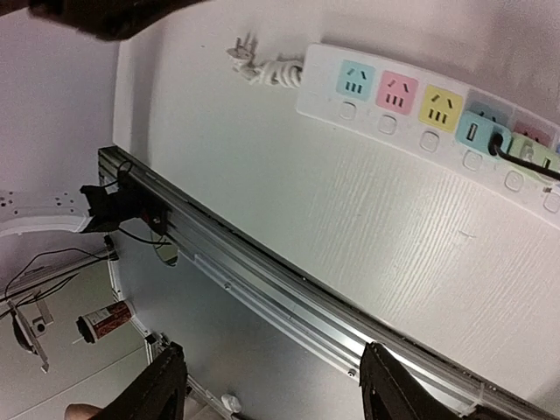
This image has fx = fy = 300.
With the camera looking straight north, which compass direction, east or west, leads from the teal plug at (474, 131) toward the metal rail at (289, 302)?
west
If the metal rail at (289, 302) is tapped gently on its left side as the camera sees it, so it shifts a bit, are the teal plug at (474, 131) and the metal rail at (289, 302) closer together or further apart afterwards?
closer together
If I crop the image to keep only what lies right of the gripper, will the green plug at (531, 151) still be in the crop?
yes
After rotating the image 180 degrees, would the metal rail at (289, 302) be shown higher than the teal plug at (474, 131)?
yes
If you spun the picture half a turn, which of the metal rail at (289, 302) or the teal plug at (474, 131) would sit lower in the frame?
the teal plug
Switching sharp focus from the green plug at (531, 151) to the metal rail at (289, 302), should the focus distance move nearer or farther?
farther
